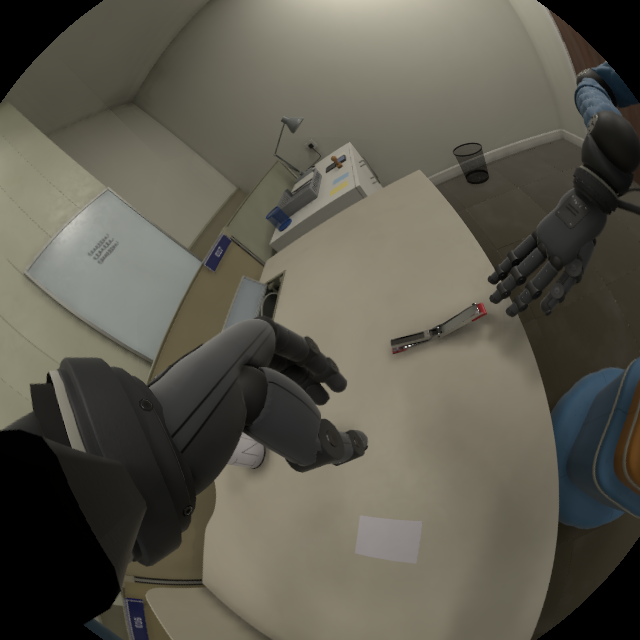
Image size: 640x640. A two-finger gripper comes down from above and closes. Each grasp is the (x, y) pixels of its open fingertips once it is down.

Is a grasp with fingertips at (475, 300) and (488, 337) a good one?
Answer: No

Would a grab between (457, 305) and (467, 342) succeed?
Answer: Yes

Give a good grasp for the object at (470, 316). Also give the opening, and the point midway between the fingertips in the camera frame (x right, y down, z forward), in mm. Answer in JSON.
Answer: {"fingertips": [[435, 322], [440, 345]], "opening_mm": 40, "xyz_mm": [178, 21, 320]}

